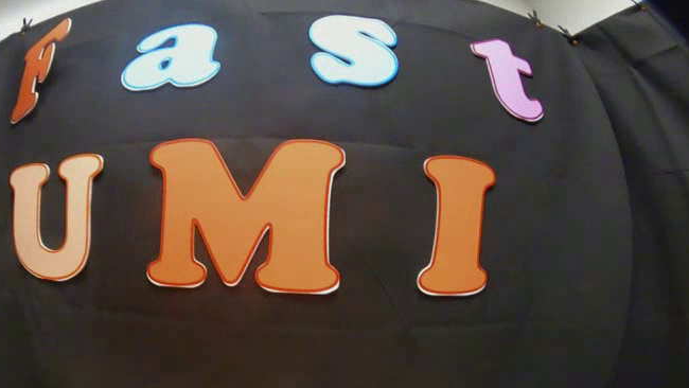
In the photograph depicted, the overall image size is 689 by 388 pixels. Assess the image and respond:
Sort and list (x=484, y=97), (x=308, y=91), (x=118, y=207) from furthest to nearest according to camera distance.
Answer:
(x=484, y=97) → (x=308, y=91) → (x=118, y=207)

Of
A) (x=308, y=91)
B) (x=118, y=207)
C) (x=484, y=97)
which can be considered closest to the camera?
(x=118, y=207)

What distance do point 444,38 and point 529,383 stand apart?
95.1cm

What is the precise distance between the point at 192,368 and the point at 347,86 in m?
0.68

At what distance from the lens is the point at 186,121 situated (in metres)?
0.56

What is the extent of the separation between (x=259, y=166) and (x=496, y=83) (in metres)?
0.59

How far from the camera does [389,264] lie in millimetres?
597

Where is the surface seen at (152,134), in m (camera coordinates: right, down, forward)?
(-0.337, -0.143, 0.545)

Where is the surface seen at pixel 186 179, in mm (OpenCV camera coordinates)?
(-266, -37, 537)

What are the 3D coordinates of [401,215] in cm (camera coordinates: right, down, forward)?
(10.3, 4.1, 61.0)

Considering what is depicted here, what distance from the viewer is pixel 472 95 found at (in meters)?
0.69

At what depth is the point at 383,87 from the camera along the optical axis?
64.6 cm

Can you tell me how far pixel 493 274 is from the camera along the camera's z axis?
643mm

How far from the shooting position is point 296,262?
55.9 cm

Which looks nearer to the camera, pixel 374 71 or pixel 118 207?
pixel 118 207

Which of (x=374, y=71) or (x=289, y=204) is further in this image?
(x=374, y=71)

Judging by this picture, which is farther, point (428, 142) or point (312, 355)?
point (428, 142)

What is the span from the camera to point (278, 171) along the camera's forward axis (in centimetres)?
57.2

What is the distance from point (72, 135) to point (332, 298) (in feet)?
2.06

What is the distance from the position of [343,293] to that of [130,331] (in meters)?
0.41

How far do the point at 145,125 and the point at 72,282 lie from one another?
1.227ft

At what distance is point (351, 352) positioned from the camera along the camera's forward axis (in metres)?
0.57

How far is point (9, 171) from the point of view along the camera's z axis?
46.6 centimetres
